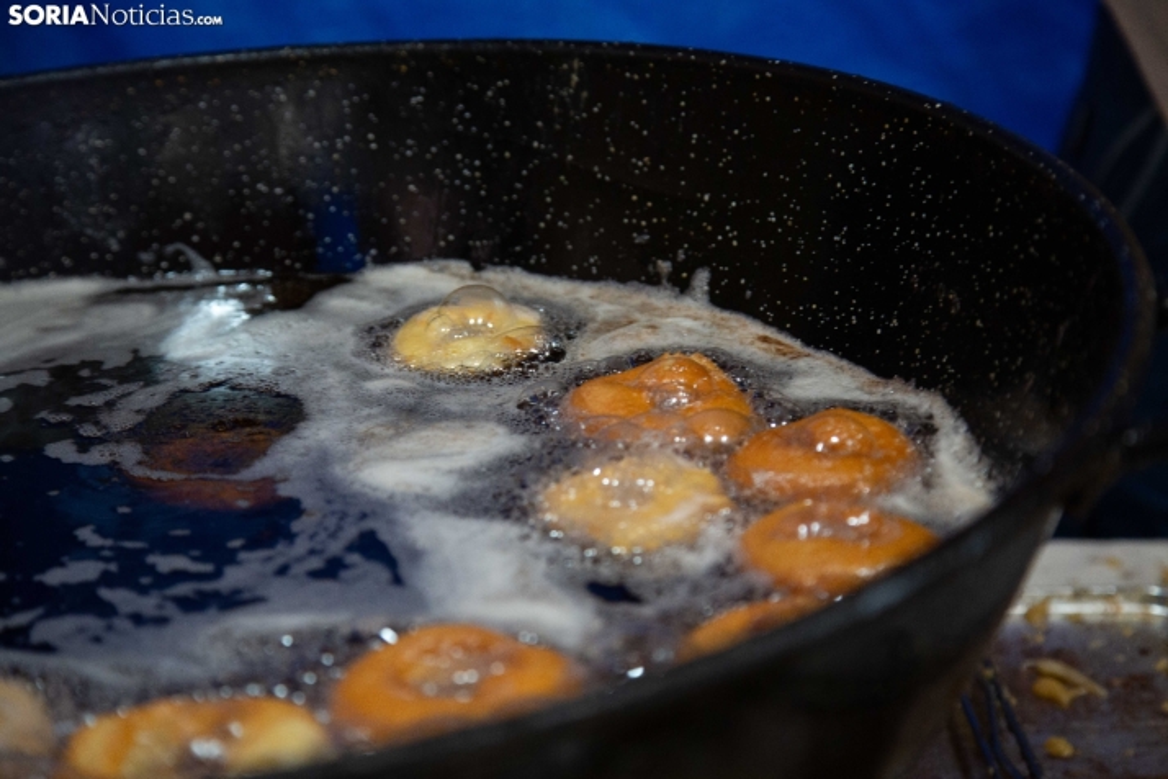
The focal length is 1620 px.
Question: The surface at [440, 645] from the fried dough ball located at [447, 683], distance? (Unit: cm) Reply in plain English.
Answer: My estimate is 2.0 cm.

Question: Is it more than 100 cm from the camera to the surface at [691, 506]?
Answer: Nope.

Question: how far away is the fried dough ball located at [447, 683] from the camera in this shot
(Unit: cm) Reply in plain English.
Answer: About 47.7 cm from the camera.

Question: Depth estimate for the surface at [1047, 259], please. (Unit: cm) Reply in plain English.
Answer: 55.8 cm, roughly.

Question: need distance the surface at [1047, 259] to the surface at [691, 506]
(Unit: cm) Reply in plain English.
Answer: About 15.0 cm apart.

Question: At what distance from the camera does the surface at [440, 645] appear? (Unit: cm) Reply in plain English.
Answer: Maybe 49.4 cm.

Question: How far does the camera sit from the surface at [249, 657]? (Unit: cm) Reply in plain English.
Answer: About 51.7 cm from the camera.

